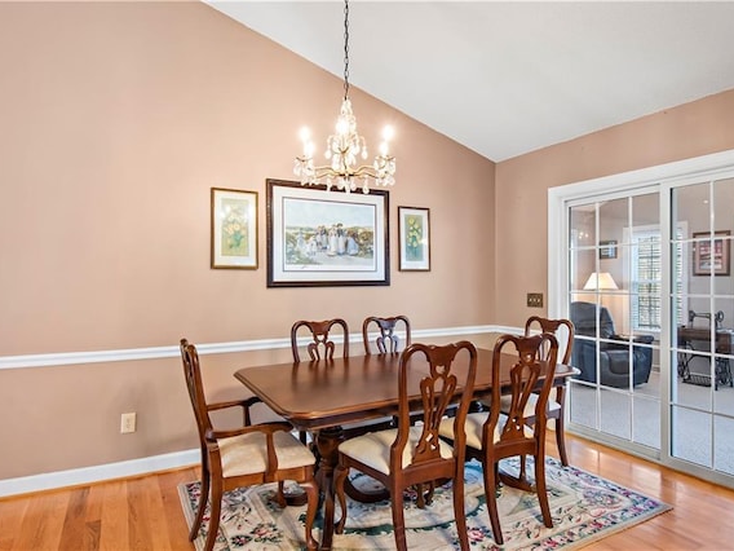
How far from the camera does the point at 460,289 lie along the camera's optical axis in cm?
438

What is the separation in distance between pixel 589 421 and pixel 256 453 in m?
2.92

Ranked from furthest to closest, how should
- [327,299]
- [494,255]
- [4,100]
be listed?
1. [494,255]
2. [327,299]
3. [4,100]

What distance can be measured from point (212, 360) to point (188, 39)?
2.27 m

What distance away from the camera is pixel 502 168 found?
14.8 feet

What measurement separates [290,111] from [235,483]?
8.79 ft

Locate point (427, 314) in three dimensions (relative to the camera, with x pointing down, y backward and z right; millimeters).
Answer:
(362, -4194, 547)

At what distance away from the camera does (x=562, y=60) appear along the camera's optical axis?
3.00 metres

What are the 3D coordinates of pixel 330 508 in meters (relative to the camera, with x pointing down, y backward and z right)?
(1.09, -2.11, -0.17)

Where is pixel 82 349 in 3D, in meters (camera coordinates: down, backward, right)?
(0.47, -2.84, -1.81)

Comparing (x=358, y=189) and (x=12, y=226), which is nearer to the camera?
(x=12, y=226)

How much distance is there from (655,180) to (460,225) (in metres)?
1.61

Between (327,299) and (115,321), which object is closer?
(115,321)

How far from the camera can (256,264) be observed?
11.1 ft

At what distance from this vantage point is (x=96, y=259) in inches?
113

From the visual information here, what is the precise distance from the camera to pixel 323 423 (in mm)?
1941

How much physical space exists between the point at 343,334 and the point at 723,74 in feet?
9.90

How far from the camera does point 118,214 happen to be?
9.64 feet

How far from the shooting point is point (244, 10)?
322 centimetres

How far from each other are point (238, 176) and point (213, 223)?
1.31ft

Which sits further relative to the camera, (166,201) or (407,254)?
(407,254)

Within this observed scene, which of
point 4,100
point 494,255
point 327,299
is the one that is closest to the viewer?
point 4,100

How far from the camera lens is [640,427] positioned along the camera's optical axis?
136 inches
